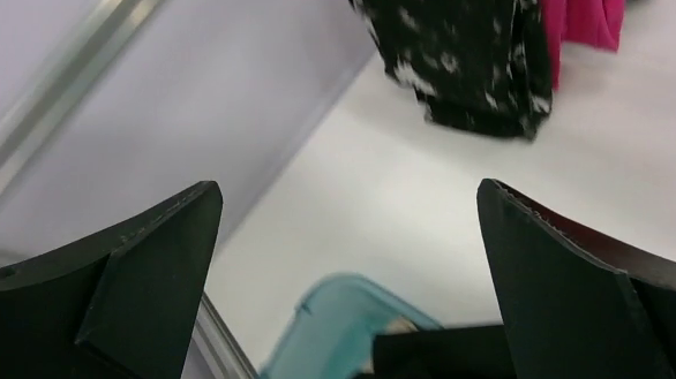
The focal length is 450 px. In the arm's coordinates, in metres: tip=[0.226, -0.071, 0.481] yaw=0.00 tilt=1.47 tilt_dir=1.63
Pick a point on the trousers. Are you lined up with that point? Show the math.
Trousers: at (453, 371)
Going straight down, the gripper lands at: (564, 360)
Offset right in the image ≈ -0.094 m
Offset up in the image ≈ -0.015 m
Image right, in the arm's axes = (cos(yaw), sin(yaw)) = (cos(0.00), sin(0.00)) = (1.000, 0.000)
Image up, in the arm's axes = (-sin(yaw), cos(yaw)) = (0.000, 1.000)
Move = offset right × image right + offset up × image up = -0.094 × (1.000, 0.000) + (-0.015) × (0.000, 1.000) = (-0.094, -0.015) m
Goal = tip + move = (0.226, -0.071) + (-0.094, -0.015) = (0.132, -0.086) m
Distance to move = √((-0.094)² + (-0.015)²) = 0.095 m
Lined up (within 0.02 m)? 0.095 ≥ 0.02, so no
